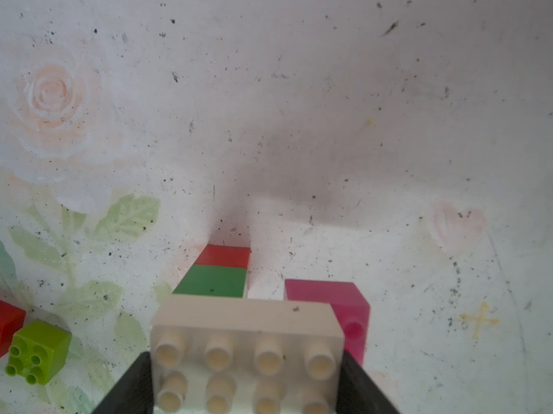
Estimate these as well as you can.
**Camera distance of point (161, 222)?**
18.0cm.

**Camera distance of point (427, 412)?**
21.1cm.

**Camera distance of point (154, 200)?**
17.8cm.

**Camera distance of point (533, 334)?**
20.4cm.

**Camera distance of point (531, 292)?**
19.9cm.

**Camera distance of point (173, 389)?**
8.0cm.

